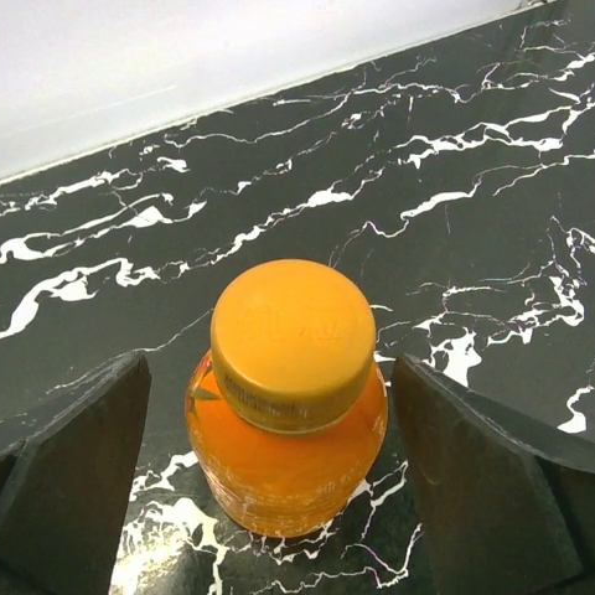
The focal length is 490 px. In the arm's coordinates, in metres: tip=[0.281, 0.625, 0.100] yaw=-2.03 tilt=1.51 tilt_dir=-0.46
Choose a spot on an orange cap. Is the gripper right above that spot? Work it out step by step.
Orange cap: pixel (293, 322)
Spot straight below the gripper: (265, 366)
Error right in the image ≈ 0.006 m
Error up in the image ≈ -0.010 m (measured in the arm's xy plane; from this camera angle, the point appears above the landing spot)
Image right, in the arm's axes = (cos(yaw), sin(yaw)) = (cos(-2.03), sin(-2.03)) = (-0.443, -0.896)
Image up, in the arm's axes = (-sin(yaw), cos(yaw)) = (0.896, -0.443)
Move = error right · image right + error up · image up = 0.006 · (-0.443, -0.896) + (-0.010) · (0.896, -0.443) = (-0.012, -0.001) m
Target = tip + move = (0.281, 0.625) + (-0.012, -0.001) = (0.269, 0.624) m
Distance to move = √((-0.012)² + (-0.001)²) = 0.012 m
Lined up (within 0.02 m)? 0.012 < 0.02, so yes
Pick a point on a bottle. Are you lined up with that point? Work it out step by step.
Bottle: pixel (286, 403)
Spot straight below the gripper: (265, 366)
Error right in the image ≈ 0.005 m
Error up in the image ≈ -0.028 m
Image right, in the arm's axes = (cos(yaw), sin(yaw)) = (cos(-2.03), sin(-2.03)) = (-0.443, -0.896)
Image up, in the arm's axes = (-sin(yaw), cos(yaw)) = (0.896, -0.443)
Move = error right · image right + error up · image up = 0.005 · (-0.443, -0.896) + (-0.028) · (0.896, -0.443) = (-0.027, 0.008) m
Target = tip + move = (0.281, 0.625) + (-0.027, 0.008) = (0.254, 0.633) m
Distance to move = √((-0.027)² + 0.008²) = 0.028 m
Lined up (within 0.02 m)? 0.028 ≥ 0.02, so no
